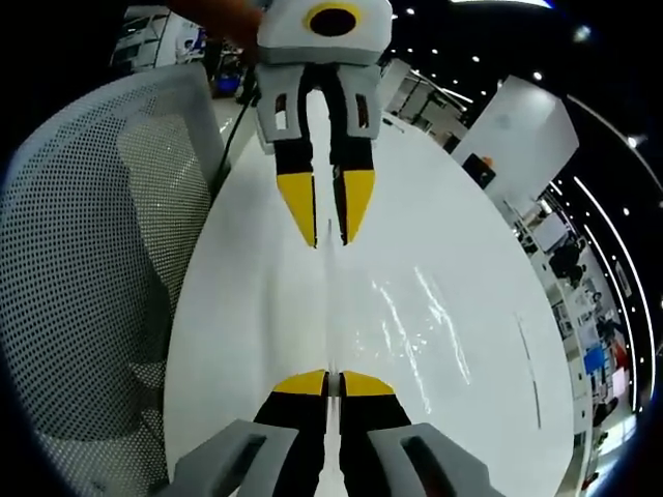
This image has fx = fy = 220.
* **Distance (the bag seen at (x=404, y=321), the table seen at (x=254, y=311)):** 15.3 centimeters
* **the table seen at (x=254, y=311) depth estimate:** 16.6 centimeters
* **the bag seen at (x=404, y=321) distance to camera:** 22.2 centimeters
